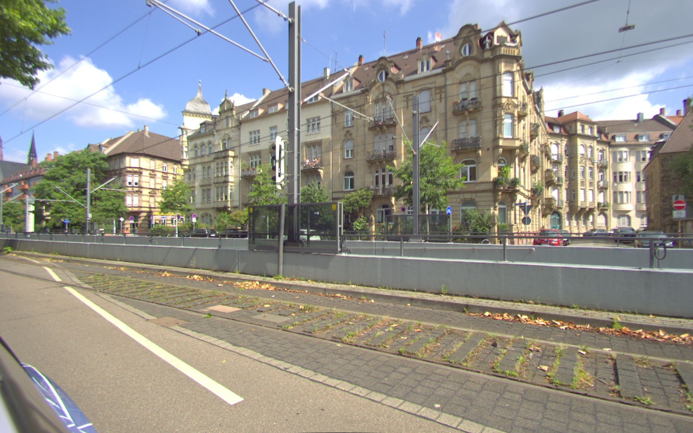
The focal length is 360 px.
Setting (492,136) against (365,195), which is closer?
(492,136)

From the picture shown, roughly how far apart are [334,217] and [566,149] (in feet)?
216

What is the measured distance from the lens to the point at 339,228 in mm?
8217

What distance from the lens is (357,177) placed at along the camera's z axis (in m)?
39.9

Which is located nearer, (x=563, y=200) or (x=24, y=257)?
(x=24, y=257)

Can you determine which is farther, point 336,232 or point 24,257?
point 24,257

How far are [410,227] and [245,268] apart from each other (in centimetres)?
823

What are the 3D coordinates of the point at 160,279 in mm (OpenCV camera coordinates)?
(-5271, 1805, 10502)

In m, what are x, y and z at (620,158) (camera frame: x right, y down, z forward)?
(49.80, -9.85, 64.21)

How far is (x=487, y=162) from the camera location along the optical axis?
31985 millimetres

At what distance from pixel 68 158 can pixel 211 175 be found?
118ft

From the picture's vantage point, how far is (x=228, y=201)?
50983 mm

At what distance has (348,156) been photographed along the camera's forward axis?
4102cm

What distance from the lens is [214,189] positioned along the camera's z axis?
52766 mm

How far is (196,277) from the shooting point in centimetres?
1023

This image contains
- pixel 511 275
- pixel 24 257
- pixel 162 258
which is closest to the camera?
pixel 511 275

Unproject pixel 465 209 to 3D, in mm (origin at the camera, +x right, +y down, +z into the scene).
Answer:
(11457, -498, 33279)

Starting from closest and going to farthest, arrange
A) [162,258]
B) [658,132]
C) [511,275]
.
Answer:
[511,275] → [162,258] → [658,132]

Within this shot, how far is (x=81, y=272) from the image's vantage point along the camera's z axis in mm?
12509

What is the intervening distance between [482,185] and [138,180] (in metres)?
64.3

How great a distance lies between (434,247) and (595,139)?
205ft

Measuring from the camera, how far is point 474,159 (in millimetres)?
32651

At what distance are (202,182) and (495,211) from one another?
42.9m
